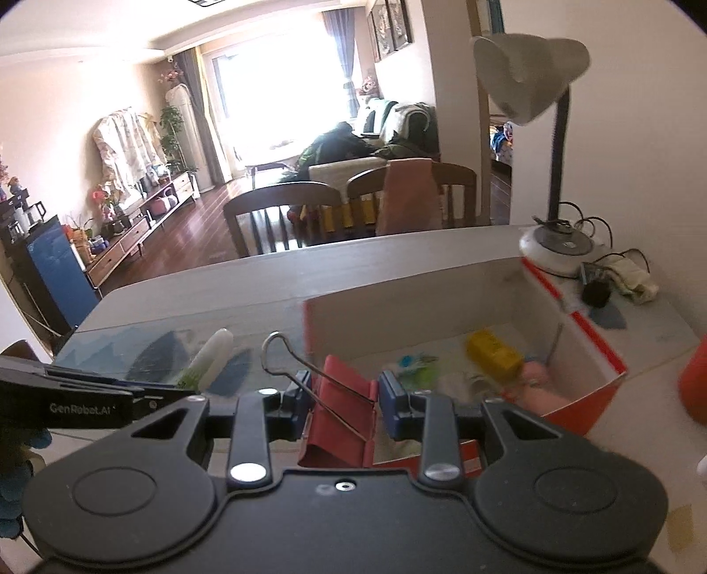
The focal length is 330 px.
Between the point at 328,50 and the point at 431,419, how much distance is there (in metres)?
4.887

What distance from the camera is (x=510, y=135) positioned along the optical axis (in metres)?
2.818

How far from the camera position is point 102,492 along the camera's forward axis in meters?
0.041

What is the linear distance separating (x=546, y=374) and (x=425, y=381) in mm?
140

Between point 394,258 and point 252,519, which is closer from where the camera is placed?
point 252,519

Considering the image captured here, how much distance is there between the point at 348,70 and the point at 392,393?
188.54 inches

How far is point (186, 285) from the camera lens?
66.6 cm

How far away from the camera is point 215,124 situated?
13.061 feet

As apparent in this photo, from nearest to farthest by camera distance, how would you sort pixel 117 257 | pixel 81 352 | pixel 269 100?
pixel 81 352 → pixel 117 257 → pixel 269 100

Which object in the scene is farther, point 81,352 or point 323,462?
point 81,352

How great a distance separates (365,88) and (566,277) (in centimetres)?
440.8

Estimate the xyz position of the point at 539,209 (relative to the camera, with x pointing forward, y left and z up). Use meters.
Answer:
(0.907, -0.620, 0.301)

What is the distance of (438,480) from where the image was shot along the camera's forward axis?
2.16 inches

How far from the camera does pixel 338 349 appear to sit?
15.97 inches

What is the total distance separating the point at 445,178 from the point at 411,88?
1692 mm

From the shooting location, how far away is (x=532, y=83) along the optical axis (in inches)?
10.70

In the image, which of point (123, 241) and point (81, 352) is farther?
point (123, 241)

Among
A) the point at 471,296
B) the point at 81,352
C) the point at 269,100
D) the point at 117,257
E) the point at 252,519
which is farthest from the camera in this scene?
the point at 269,100

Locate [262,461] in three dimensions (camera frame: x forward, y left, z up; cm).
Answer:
(6.1, 1.7, -3.2)

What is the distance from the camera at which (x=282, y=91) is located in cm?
385.9

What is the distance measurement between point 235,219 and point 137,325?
63.1 cm

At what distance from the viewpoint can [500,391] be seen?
326 millimetres

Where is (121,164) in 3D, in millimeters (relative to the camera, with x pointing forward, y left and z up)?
(2671, 2400, 1473)
